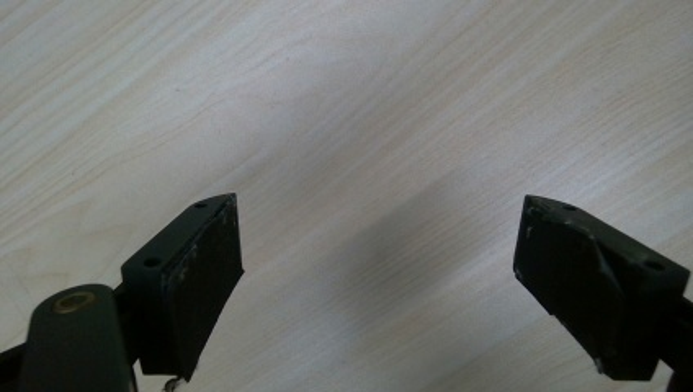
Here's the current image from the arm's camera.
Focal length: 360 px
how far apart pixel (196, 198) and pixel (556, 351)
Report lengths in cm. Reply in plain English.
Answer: Straight-line distance, pixel (196, 198) to pixel (556, 351): 16cm.
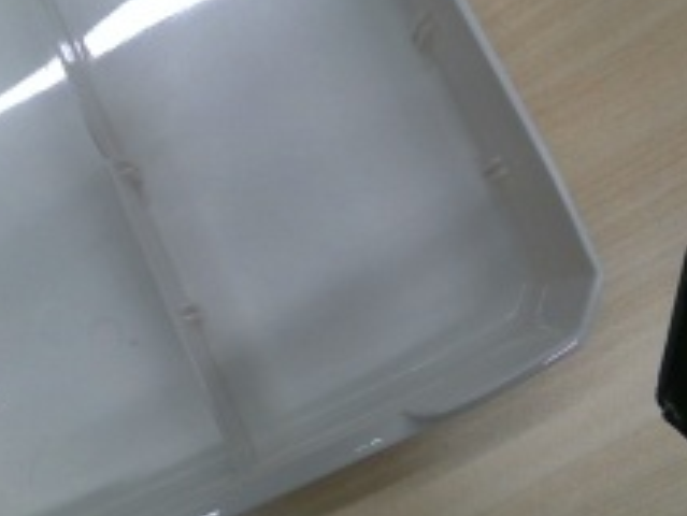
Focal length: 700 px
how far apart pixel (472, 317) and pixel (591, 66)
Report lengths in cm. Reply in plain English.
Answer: Straight-line distance, pixel (472, 317) to pixel (591, 66): 7cm.
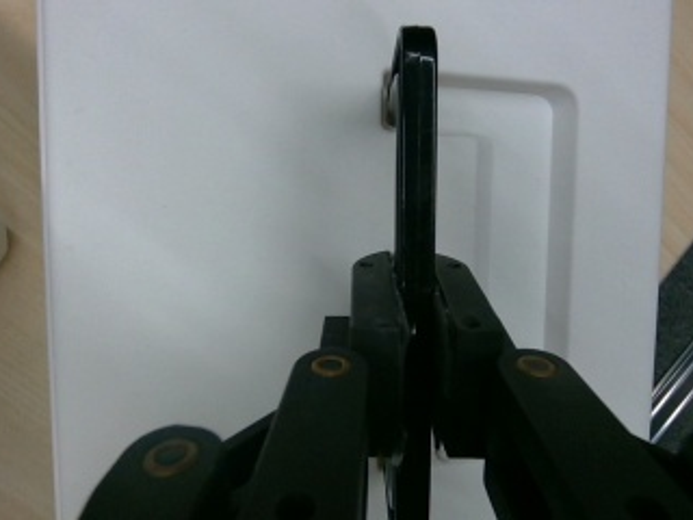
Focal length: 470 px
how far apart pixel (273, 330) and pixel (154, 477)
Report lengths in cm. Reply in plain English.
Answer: Straight-line distance, pixel (273, 330) to pixel (154, 477): 11cm.
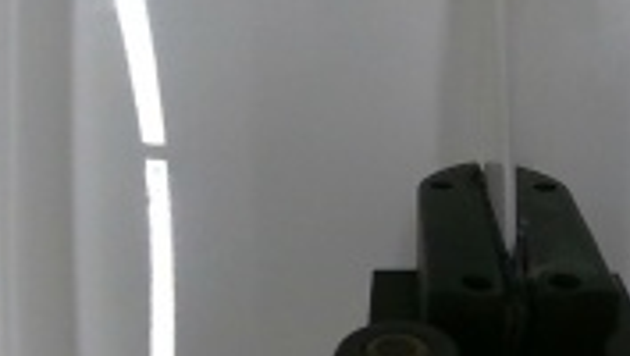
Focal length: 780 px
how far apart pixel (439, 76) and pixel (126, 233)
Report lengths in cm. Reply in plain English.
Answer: Straight-line distance, pixel (439, 76) to pixel (126, 233): 8cm.
